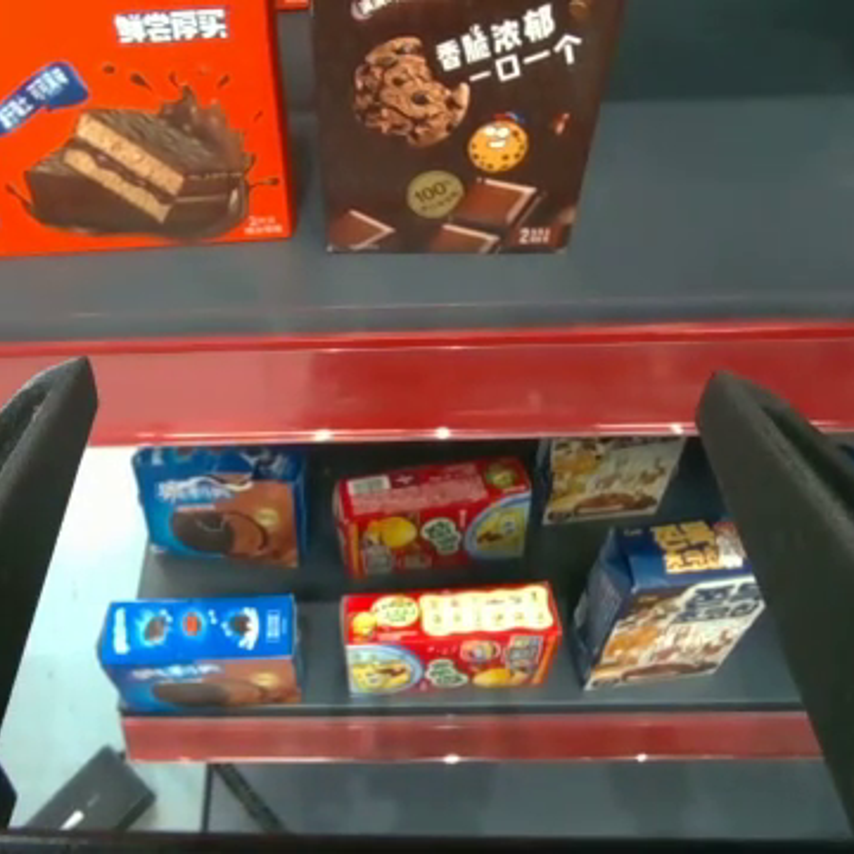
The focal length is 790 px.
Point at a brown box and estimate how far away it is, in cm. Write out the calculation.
Location: (459, 79)
Edges: (319, 126), (594, 126)
Span in pixels = 594 - 319 = 275 px
Real span ≈ 8.4 cm
Depth = focal length × real span / span in pixels = 790 × 8.4 / 275 = 24.1 cm
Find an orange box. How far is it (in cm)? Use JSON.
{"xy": [20, 126], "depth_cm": 25.6}
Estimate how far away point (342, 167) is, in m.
0.253
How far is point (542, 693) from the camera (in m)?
0.558
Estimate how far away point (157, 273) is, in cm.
28.2
